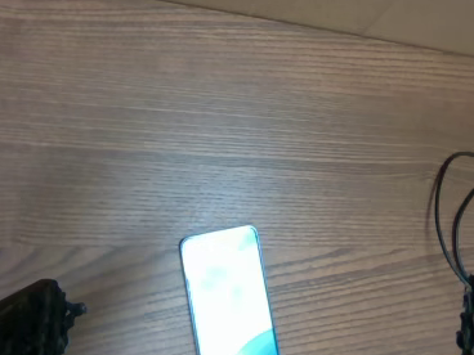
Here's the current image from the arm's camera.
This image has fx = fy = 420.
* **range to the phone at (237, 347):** 0.389 meters
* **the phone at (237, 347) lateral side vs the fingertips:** left
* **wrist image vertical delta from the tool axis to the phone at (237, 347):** 0.261 meters down
